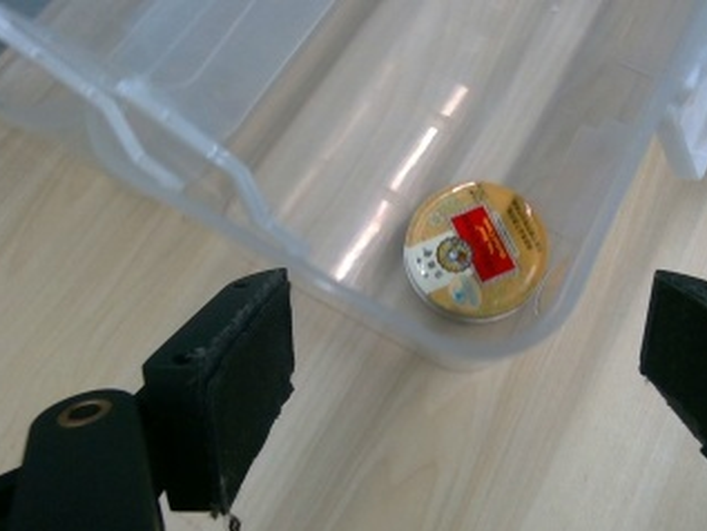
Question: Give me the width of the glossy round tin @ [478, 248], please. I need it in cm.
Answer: roughly 7 cm

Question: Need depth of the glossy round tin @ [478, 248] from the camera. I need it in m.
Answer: roughly 0.24 m

